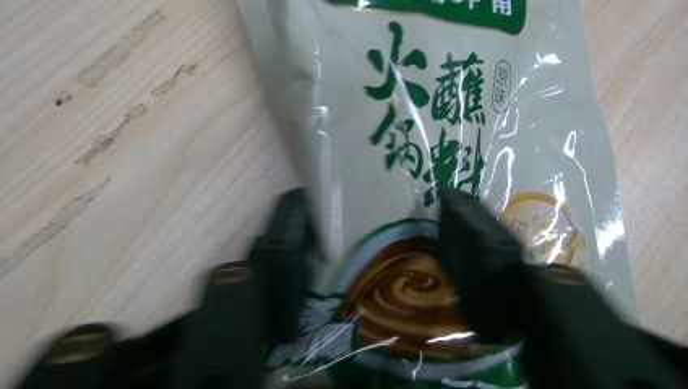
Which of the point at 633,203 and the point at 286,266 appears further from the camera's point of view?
the point at 633,203

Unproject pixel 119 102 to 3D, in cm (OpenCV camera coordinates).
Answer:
(-7.9, -3.2, 12.3)

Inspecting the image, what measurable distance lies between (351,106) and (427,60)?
2.5 centimetres

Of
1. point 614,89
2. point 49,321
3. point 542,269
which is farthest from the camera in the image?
point 614,89

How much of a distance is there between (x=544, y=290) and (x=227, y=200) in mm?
92

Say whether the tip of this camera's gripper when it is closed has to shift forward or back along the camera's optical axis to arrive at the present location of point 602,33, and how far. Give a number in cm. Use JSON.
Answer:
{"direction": "forward", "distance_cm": 1.9}

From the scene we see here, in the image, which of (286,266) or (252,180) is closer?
(286,266)

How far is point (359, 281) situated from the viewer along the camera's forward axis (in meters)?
0.089

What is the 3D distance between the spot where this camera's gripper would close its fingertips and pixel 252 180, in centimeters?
4.2

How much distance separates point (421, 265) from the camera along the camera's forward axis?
91mm

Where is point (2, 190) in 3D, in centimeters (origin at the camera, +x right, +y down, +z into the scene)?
(-11.2, -0.1, 11.5)

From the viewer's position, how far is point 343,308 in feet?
0.288

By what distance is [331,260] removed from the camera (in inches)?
3.55

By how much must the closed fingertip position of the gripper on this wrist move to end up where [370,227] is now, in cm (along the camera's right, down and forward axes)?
(-0.3, 0.1, -2.2)

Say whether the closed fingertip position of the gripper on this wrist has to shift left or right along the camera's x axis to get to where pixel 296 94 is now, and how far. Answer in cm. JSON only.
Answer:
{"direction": "left", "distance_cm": 2.3}

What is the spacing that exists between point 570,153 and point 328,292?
0.095m

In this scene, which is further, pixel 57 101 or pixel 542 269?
pixel 57 101

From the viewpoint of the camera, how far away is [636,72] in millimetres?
128

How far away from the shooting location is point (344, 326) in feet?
0.285

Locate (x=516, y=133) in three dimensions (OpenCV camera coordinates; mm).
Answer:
(49, -17, 100)

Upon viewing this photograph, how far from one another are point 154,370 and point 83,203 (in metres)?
0.079

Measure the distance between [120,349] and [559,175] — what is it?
12.8 centimetres

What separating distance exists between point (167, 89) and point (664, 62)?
0.181m

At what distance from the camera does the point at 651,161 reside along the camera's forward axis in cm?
12.0

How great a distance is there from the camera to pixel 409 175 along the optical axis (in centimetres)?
9.4

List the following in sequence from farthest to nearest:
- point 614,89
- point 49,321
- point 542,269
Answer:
point 614,89, point 49,321, point 542,269

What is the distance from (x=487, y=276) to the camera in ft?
0.237
